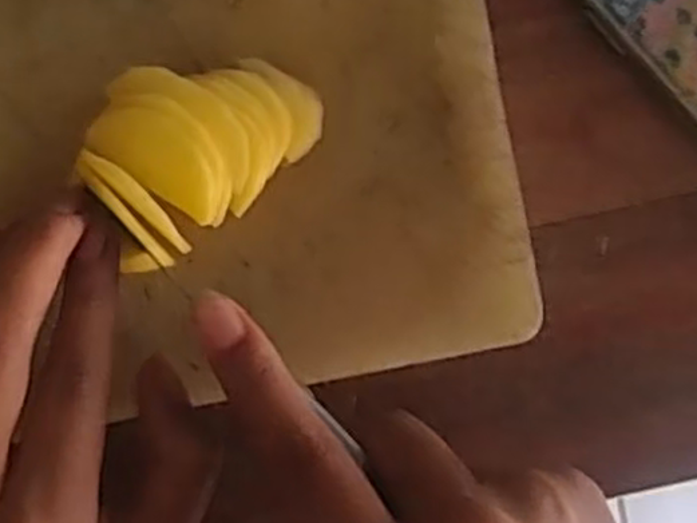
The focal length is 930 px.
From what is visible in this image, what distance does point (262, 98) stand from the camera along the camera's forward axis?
0.788 ft

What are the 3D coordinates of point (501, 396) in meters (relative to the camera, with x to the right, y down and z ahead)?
(0.043, 0.039, 0.282)

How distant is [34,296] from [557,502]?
0.405 feet

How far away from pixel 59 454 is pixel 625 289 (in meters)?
0.172

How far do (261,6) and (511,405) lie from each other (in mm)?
136

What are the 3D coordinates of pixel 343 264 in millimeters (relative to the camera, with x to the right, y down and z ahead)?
(-2, 1, 258)

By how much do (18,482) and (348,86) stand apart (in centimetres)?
13.2

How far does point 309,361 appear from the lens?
0.261 m

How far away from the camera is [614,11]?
0.877ft

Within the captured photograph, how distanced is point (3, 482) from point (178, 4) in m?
0.130

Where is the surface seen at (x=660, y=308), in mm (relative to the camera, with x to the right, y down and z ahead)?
(91, 13, 290)

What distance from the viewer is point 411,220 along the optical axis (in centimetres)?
25.9

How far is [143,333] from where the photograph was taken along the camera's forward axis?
248mm

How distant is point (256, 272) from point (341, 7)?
0.251ft

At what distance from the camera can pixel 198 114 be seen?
0.752ft

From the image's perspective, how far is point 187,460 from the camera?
222 mm

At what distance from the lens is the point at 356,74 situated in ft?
0.830

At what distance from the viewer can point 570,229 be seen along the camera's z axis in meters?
0.279
